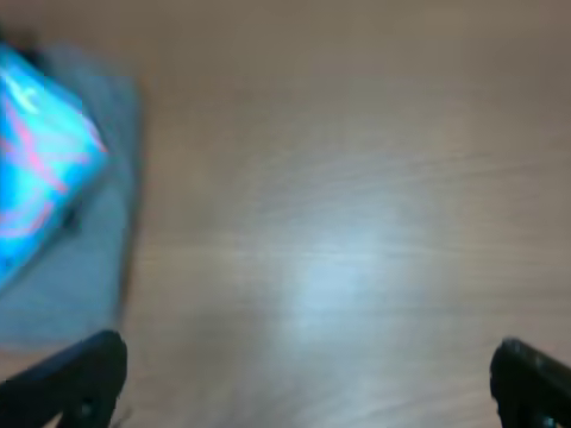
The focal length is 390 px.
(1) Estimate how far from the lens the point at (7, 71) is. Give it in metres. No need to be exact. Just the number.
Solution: 0.30
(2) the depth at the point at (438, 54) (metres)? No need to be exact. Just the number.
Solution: 0.46
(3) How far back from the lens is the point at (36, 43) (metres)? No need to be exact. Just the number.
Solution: 0.46
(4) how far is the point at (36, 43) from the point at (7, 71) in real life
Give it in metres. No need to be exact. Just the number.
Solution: 0.19
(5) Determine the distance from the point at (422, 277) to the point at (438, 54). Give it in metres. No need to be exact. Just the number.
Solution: 0.27
